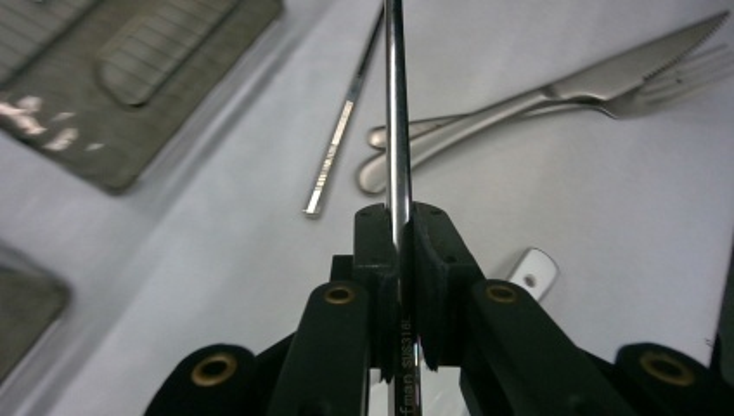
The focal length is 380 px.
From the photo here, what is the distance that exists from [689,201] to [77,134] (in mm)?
284

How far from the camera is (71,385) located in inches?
6.12

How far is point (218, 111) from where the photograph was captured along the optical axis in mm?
203

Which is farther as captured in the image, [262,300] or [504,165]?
[504,165]

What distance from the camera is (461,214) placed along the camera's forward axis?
0.187 meters

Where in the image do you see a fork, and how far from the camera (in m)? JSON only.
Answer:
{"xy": [627, 106], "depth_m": 0.208}

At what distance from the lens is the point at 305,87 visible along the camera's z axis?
8.26 inches

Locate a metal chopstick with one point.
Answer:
(395, 111)

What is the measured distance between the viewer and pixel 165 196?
0.185 meters

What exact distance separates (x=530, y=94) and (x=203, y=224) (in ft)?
0.588

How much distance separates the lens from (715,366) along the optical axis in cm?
16.4

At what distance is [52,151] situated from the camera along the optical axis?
142 millimetres

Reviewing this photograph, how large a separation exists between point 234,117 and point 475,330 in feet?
0.584

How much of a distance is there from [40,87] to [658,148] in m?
0.279

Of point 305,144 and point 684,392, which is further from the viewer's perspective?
point 305,144

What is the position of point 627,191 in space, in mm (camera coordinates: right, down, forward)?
(135, -9, 193)

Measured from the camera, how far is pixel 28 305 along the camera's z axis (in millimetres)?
148

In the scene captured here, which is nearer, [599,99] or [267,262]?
[267,262]

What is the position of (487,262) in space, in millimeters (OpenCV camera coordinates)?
(57, 26, 178)
